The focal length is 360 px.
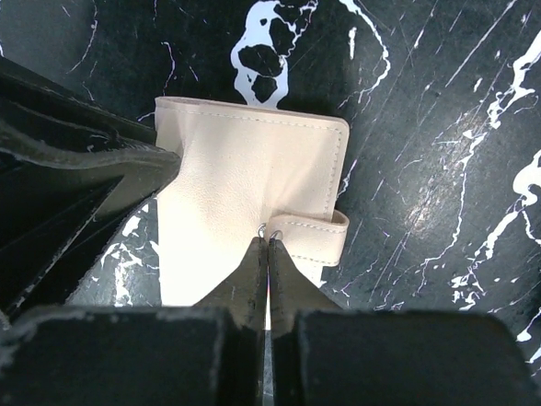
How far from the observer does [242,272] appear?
0.104m

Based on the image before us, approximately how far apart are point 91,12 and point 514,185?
18.8 centimetres

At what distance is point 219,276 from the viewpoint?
0.550 feet

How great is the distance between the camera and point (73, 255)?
11.4cm

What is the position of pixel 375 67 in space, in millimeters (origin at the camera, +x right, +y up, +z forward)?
(41, 52, 139)

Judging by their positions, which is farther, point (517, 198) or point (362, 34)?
point (517, 198)

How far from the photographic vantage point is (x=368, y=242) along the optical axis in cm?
17.2

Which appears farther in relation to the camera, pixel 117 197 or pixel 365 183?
pixel 365 183

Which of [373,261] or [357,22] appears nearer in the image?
[357,22]

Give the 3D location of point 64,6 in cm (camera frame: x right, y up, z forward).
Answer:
(-7.9, 7.5, 13.8)

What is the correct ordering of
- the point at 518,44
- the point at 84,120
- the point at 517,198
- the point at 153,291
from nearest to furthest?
the point at 84,120, the point at 518,44, the point at 517,198, the point at 153,291

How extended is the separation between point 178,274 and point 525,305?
17.6 centimetres

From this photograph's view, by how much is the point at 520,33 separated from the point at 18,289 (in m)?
0.179

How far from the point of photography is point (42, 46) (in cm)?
14.5

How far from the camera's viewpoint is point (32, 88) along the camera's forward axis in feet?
0.295

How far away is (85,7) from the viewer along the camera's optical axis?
13.7cm

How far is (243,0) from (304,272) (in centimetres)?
11.3

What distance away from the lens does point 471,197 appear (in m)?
0.159

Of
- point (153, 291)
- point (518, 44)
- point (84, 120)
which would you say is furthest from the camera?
point (153, 291)

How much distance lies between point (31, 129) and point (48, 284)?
59mm

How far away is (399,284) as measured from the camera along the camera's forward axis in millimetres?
181

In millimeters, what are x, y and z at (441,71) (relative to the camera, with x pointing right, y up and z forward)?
(66, 51, 138)

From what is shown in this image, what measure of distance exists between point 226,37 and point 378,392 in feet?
0.449
